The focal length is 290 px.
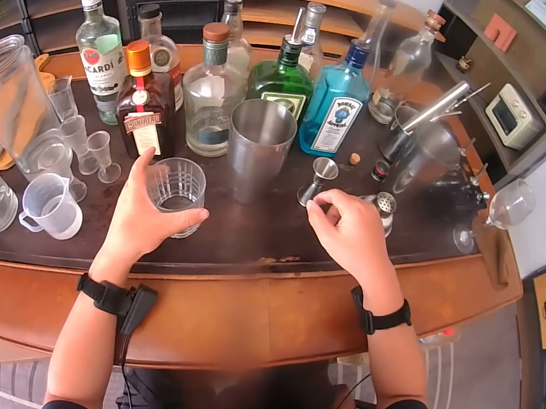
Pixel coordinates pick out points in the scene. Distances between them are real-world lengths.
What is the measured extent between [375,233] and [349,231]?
31 millimetres

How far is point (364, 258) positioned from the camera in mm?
322

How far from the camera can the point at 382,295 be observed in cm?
31.6

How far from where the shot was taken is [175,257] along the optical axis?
1.448ft

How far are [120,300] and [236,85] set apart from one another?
33.9cm

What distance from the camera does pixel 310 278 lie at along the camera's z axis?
0.419 m

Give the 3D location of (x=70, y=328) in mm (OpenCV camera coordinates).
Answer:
(-234, 149, 256)

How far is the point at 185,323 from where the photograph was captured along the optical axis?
354mm

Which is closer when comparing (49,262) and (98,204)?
(49,262)

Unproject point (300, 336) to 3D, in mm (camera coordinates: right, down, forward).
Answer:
(42, 185, 378)

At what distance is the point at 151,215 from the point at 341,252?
0.745 feet

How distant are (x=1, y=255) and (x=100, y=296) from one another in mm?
268

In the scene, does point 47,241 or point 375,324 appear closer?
point 375,324

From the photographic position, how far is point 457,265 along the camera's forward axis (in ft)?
1.694

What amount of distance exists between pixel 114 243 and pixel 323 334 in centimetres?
30.9

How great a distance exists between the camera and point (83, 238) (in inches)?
14.97

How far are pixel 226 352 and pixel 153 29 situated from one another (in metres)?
0.503

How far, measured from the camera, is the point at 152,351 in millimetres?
330

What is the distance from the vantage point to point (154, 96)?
0.368m

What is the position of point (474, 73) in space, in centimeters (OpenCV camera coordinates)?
(155.2, -97.1, 162.4)
